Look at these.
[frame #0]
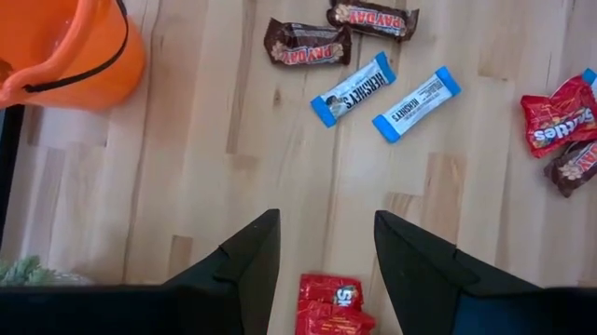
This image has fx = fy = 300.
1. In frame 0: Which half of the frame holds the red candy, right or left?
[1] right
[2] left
[1] right
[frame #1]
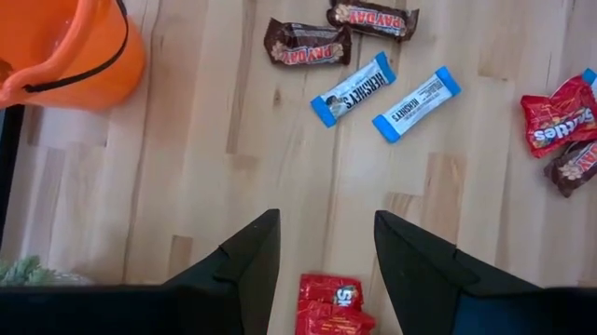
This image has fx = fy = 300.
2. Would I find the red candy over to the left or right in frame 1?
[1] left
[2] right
[2] right
